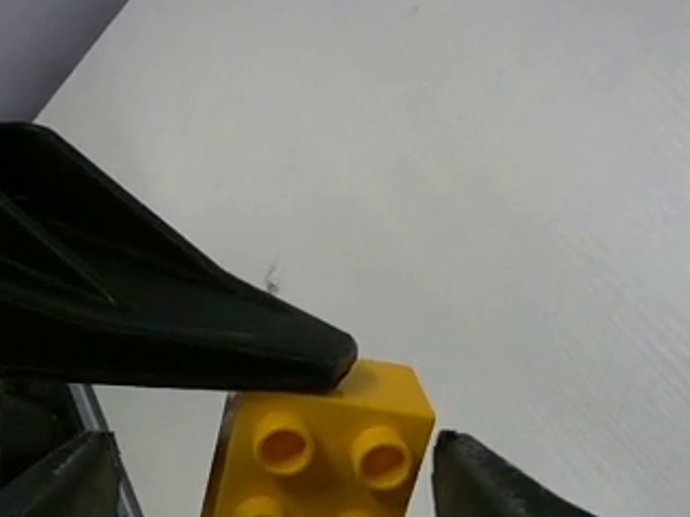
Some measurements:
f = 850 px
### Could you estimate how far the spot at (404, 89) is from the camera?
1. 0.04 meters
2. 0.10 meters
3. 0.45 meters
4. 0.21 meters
3. 0.45 meters

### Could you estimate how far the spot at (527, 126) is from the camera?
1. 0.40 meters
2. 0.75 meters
1. 0.40 meters

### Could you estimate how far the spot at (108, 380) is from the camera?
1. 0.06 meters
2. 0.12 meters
2. 0.12 meters

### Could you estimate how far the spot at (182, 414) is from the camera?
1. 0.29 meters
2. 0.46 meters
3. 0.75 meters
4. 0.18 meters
2. 0.46 meters

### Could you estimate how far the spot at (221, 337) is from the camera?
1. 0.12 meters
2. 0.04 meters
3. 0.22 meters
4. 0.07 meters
1. 0.12 meters

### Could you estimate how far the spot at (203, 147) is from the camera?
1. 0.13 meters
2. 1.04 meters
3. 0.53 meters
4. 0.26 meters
3. 0.53 meters

